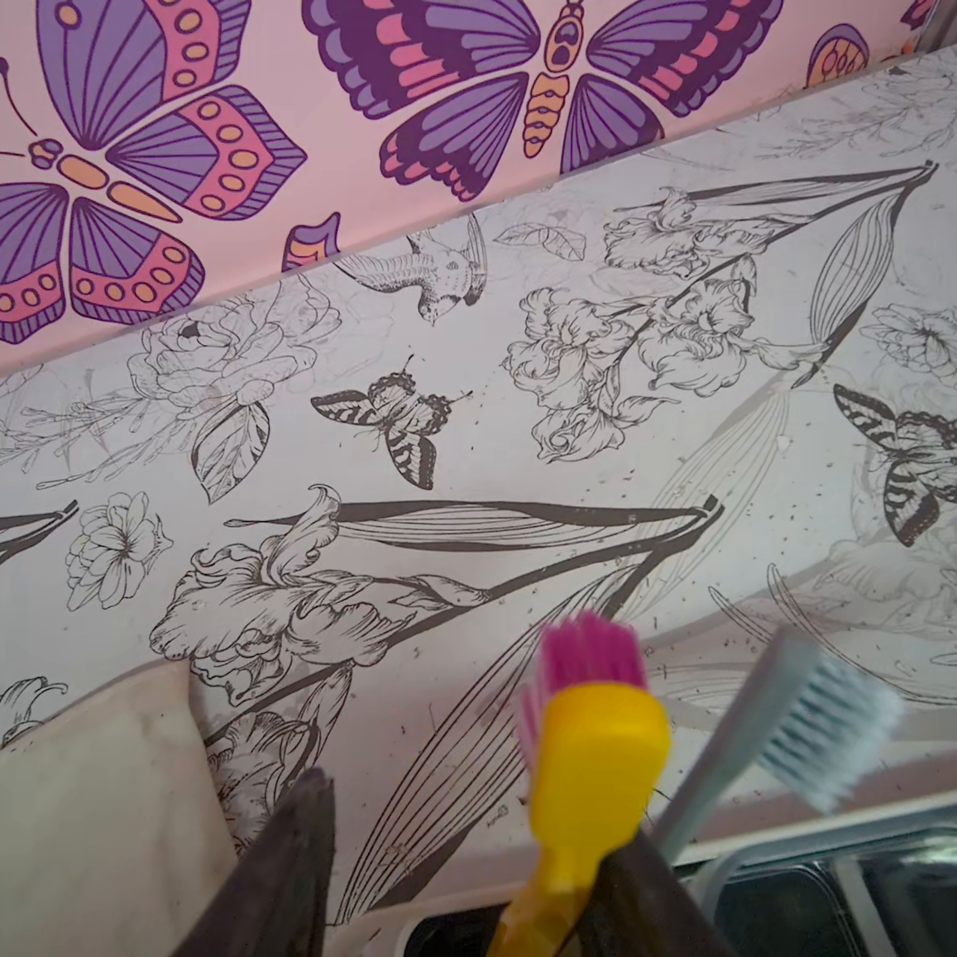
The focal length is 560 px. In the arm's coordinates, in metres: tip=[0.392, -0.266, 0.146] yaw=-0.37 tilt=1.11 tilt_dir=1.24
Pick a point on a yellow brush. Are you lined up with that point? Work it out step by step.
Yellow brush: at (593, 725)
Spot straight below the gripper: (485, 868)
Gap right in the image: about 0.017 m
Gap up in the image: about -0.002 m
Image right, in the arm's axes = (cos(yaw), sin(yaw)) = (cos(-0.37), sin(-0.37)) = (0.932, -0.362)
Image up, in the arm's axes = (-sin(yaw), cos(yaw)) = (0.362, 0.932)
Move = gap right * image right + gap up * image up = 0.017 * (0.932, -0.362) + (-0.002) * (0.362, 0.932) = (0.015, -0.008) m
Target = tip + move = (0.392, -0.266) + (0.015, -0.008) = (0.407, -0.274) m
Distance to move = sqrt(0.015^2 + (-0.008)^2) = 0.017 m
Lined up (within 0.02 m)? 0.017 < 0.02, so yes
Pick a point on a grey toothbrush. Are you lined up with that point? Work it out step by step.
Grey toothbrush: at (808, 721)
Spot straight below the gripper: (485, 868)
Gap right in the image: about 0.050 m
Gap up in the image: about 0.006 m
Image right, in the arm's axes = (cos(yaw), sin(yaw)) = (cos(-0.37), sin(-0.37)) = (0.932, -0.362)
Image up, in the arm's axes = (-sin(yaw), cos(yaw)) = (0.362, 0.932)
Move = gap right * image right + gap up * image up = 0.050 * (0.932, -0.362) + 0.006 * (0.362, 0.932) = (0.049, -0.013) m
Target = tip + move = (0.392, -0.266) + (0.049, -0.013) = (0.441, -0.279) m
Distance to move = sqrt(0.049^2 + (-0.013)^2) = 0.051 m
Lined up (within 0.02 m)? 0.051 >= 0.02, so no
